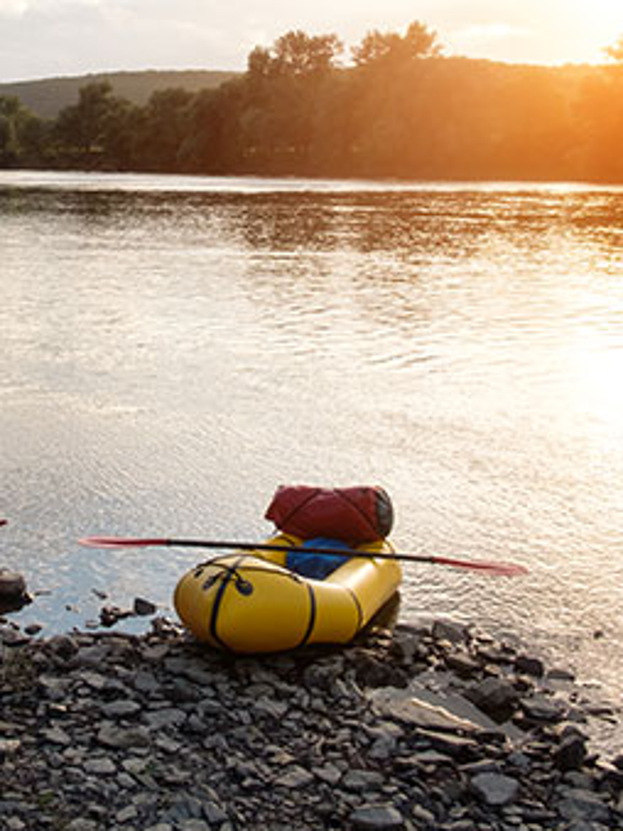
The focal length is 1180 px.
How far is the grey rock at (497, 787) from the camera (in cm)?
478.9
